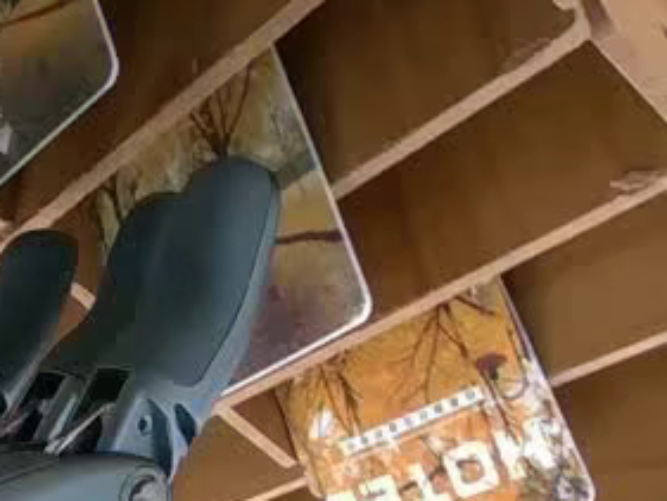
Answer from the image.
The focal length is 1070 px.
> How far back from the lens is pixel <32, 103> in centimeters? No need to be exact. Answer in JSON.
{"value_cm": 15}
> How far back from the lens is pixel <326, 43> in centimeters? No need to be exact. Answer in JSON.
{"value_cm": 17}
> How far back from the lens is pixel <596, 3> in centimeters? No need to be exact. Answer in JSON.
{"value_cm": 14}
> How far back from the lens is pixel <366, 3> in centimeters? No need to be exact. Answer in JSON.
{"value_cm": 17}
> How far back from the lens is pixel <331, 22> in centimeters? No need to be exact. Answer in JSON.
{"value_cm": 17}
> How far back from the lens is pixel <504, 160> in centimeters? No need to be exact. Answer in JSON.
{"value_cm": 18}
